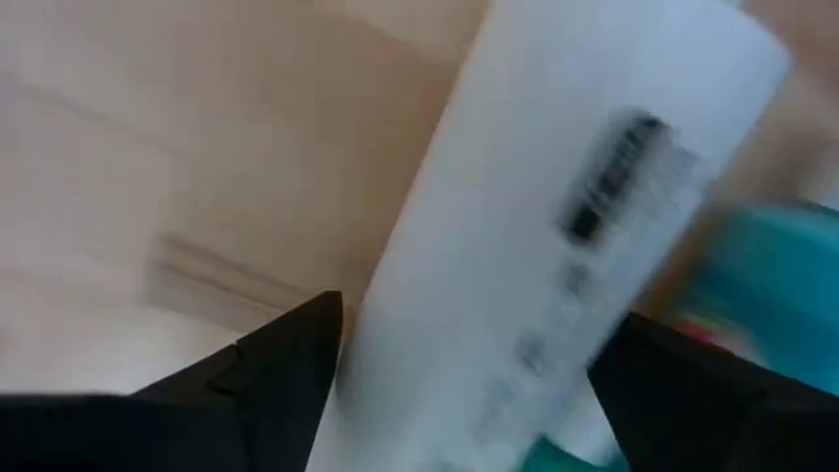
### Is it true that the teal bottle at [759, 283] is anywhere but the left half of the image?
yes

### Would 'it's to the right of the teal bottle at [759, 283]' be a correct hint for locating the white paint bottle at [564, 236] in this photo?
no

